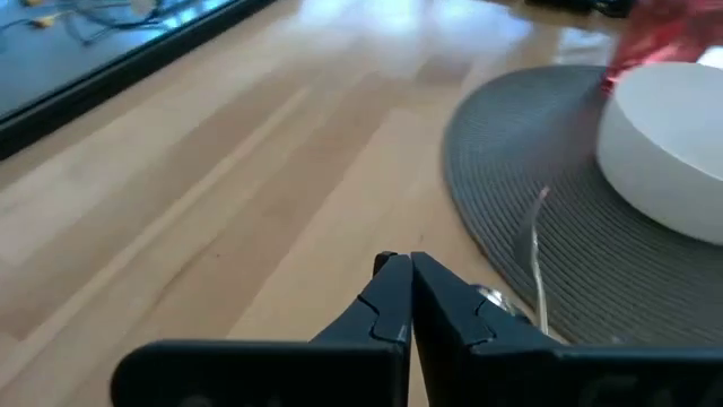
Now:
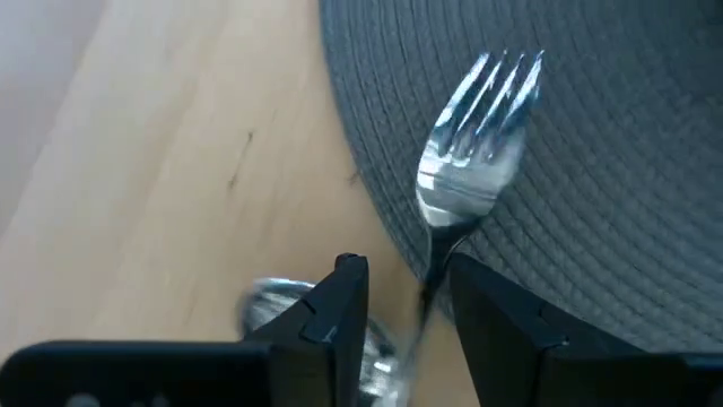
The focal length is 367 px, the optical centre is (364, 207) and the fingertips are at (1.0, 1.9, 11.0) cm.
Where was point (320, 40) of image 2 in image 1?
[445, 185]
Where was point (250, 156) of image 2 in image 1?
[422, 245]
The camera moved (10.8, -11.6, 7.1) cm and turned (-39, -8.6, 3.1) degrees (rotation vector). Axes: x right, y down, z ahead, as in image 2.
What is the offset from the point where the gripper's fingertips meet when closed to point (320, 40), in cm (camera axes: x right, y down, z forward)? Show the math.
Match in image 1: (445, 185)
Lens distortion: small
Corrected for the turn = (445, 185) rotated by (39, 8.6, -3.1) degrees = (540, -151)
Shift in x = 540 - 320 = 220 px
Pixels from centre = 540 - 364 = 176 px
Depth = (focal length * move right - pixels from centre * move ahead) / shift = (367 * 10.8 - 176 * 7.1) / 220 = (3963.6 - 1249.6) / 220 = 2714 / 220 = 12.3 cm
Right of the camera = (x - centre x) * depth / focal length = (320 - 364) * 12.3 / 367 = -1.5 cm
Down from the camera = (y - centre y) * depth / focal length = (40 - 207) * 12.3 / 367 = -5.6 cm
Offset = (right, down, depth) - fingertips = (-1.5, -5.6, 12.3) - (1.0, 1.9, 11.0) = (-2.5, -7.5, 1.3) cm
Between the fingers? no
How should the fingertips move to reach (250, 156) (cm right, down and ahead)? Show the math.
Match in image 1: (422, 245)
Lens distortion: small
Corrected for the turn = (422, 245) rotated by (39, 8.6, -3.1) degrees = (494, -43)
Shift in x = 494 - 250 = 244 px
Pixels from centre = 494 - 364 = 130 px
Depth = (focal length * move right - pixels from centre * move ahead) / shift = (367 * 10.8 - 130 * 7.1) / 244 = (3963.6 - 923) / 244 = 3040.6 / 244 = 12.5 cm
Right of the camera = (x - centre x) * depth / focal length = (250 - 364) * 12.5 / 367 = -3.9 cm
Down from the camera = (y - centre y) * depth / focal length = (156 - 207) * 12.5 / 367 = -1.7 cm
Offset = (right, down, depth) - fingertips = (-3.9, -1.7, 12.5) - (1.0, 1.9, 11.0) = (-4.9, -3.6, 1.5) cm
Between the fingers? no
